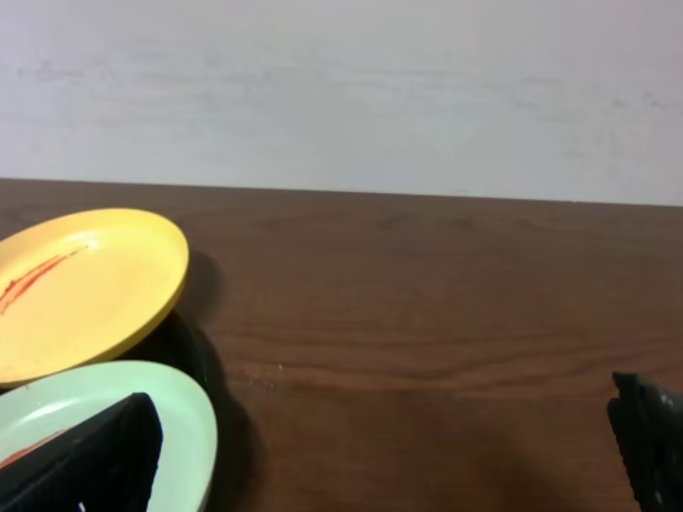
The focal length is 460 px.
depth from camera for the mint plate located at (178, 413)
Answer in meters. Reply in plain English.
Answer: About 0.269m.
What is the direct line distance between the mint plate located at (178, 413) and the yellow plate located at (57, 292)? Answer in meters. Reply in plain English.
Answer: I'd say 0.182m.
Checking: how far is the spot at (565, 427) from the spot at (663, 20)? Answer in meters. Reply in plain English.
Answer: It comes to 0.440m.
Work out how far the spot at (216, 303) is from the camera's viewpoint. Answer in meters. Reply in plain English.
Answer: Looks like 0.404m.
Quick one: depth of the yellow plate located at (57, 292)? Answer in meters. Reply in plain English.
Answer: Looks like 0.379m.
Which of the spot at (663, 20) and the spot at (565, 427) is at the front, depth-wise? Reply in plain English.
Answer: the spot at (565, 427)
Out of the spot at (251, 317) and the spot at (423, 165), which is closer in? Reply in plain English.
Answer: That would be the spot at (251, 317).
